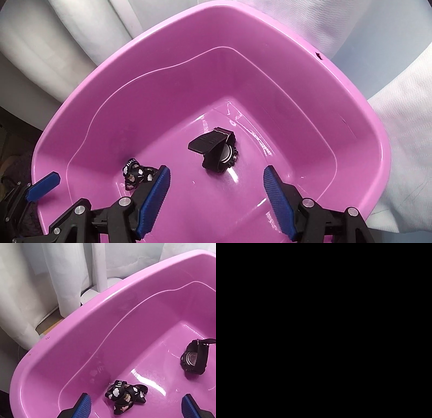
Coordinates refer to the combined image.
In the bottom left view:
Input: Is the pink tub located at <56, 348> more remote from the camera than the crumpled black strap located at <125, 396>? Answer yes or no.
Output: No.
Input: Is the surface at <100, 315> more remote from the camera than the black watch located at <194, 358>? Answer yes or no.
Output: No.
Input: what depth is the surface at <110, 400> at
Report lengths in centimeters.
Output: Roughly 25.8 cm.
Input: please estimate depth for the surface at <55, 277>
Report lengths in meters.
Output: Roughly 0.276 m.
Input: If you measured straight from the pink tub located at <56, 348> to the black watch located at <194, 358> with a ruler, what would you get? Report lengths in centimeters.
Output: Roughly 23.9 cm.
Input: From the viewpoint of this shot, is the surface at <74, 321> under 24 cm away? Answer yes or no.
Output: Yes.
